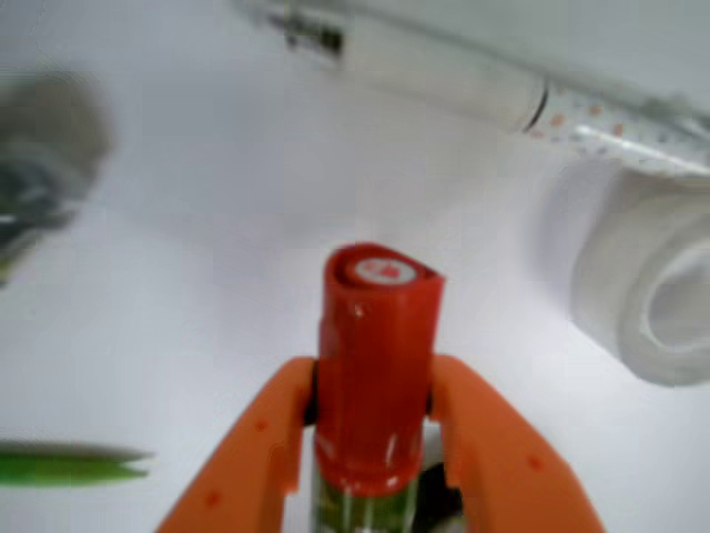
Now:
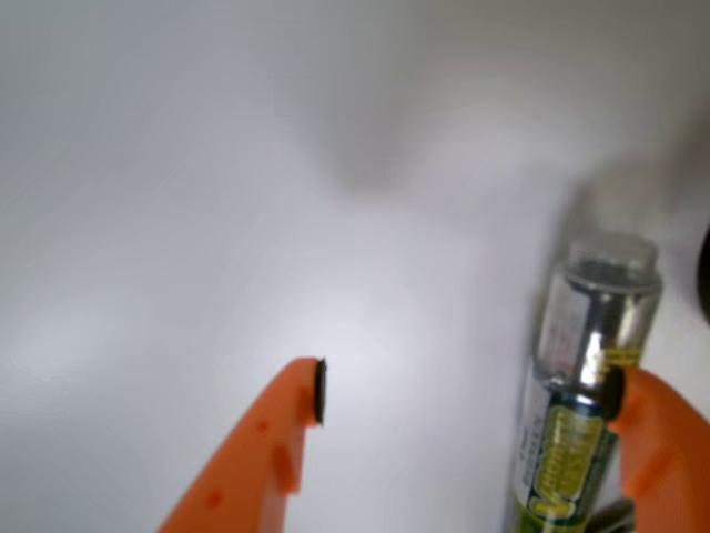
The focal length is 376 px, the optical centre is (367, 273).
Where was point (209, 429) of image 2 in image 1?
out of view
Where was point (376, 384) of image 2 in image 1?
out of view
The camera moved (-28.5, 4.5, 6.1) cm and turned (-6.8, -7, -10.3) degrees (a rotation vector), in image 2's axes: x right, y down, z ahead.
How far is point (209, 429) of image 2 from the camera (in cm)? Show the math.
In image 1: out of view, so can't triangulate
Depth by eye ≈ 13.4 cm
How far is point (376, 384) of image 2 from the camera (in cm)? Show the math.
In image 1: out of view, so can't triangulate
Depth by eye ≈ 11.0 cm
